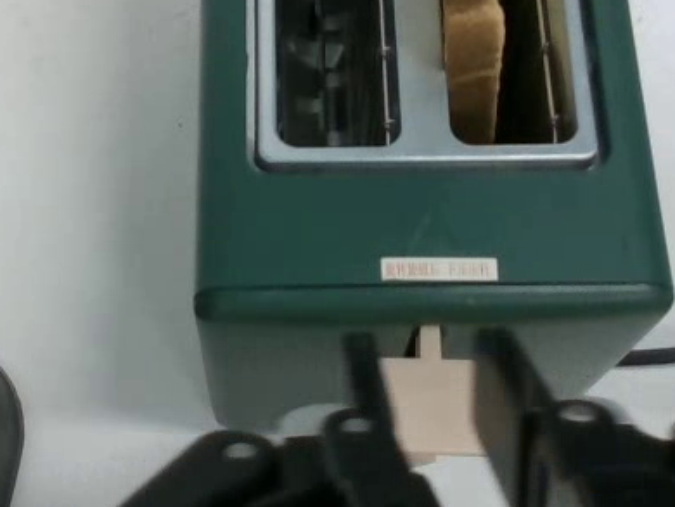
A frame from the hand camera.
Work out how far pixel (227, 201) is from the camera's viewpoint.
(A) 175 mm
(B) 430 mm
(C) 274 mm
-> C
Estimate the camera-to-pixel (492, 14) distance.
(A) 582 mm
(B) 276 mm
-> B
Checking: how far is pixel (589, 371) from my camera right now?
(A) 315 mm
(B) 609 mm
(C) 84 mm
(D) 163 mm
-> A
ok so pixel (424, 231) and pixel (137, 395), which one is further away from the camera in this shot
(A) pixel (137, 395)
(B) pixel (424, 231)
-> A
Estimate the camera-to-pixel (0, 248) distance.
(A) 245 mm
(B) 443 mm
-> B
